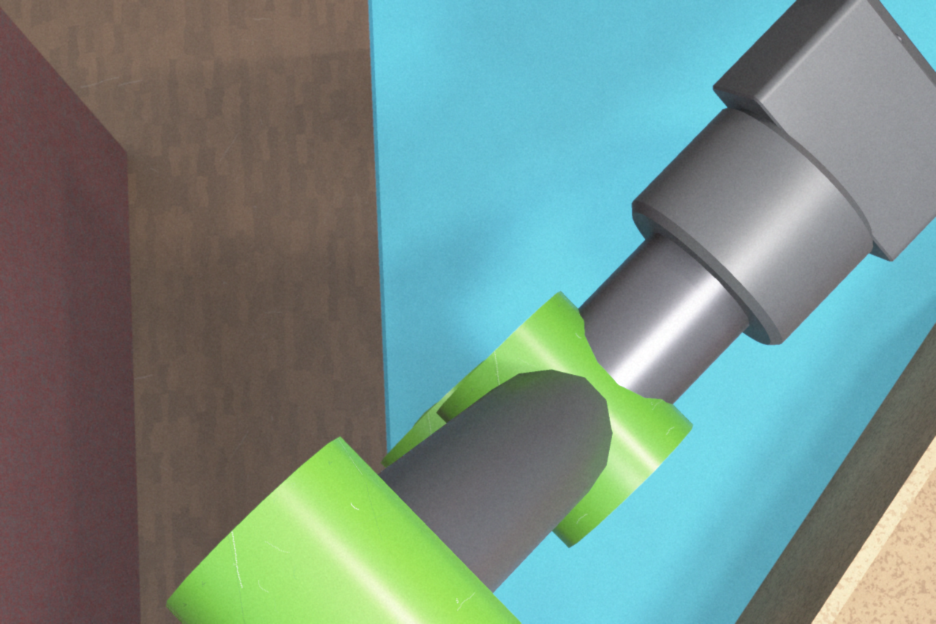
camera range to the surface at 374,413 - 1775 millimeters
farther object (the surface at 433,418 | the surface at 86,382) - the surface at 86,382
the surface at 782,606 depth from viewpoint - 896 millimeters
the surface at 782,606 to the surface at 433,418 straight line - 201 millimeters
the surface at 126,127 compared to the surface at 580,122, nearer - the surface at 580,122
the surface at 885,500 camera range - 834 millimeters
